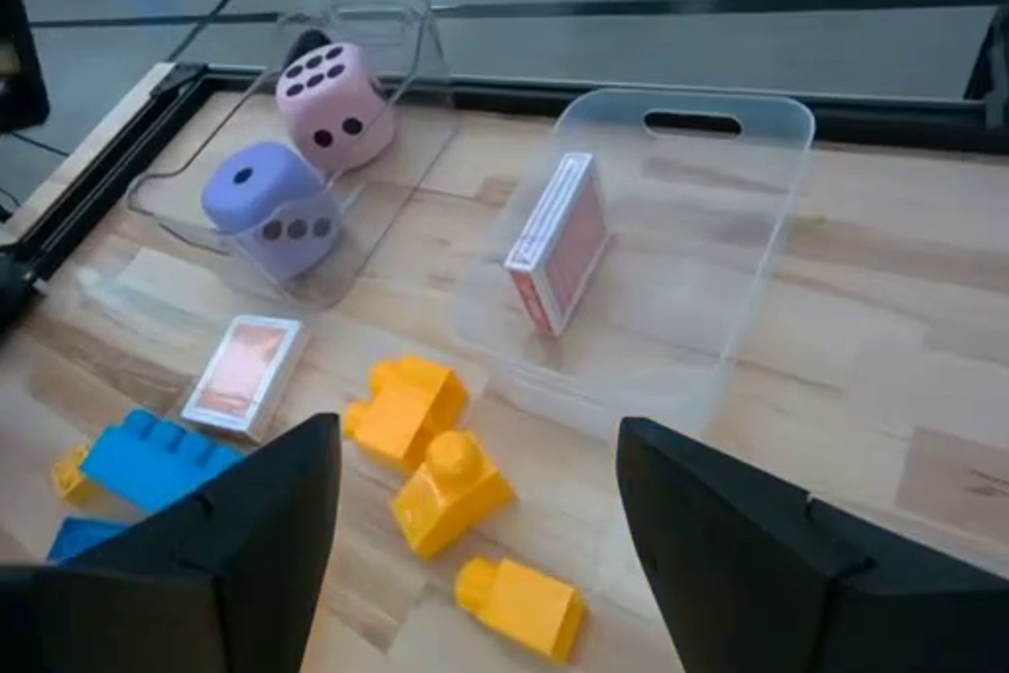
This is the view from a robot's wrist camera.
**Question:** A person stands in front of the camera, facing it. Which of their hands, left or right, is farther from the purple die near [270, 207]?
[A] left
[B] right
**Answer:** A

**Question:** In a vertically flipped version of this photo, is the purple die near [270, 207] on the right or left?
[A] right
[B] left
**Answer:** B

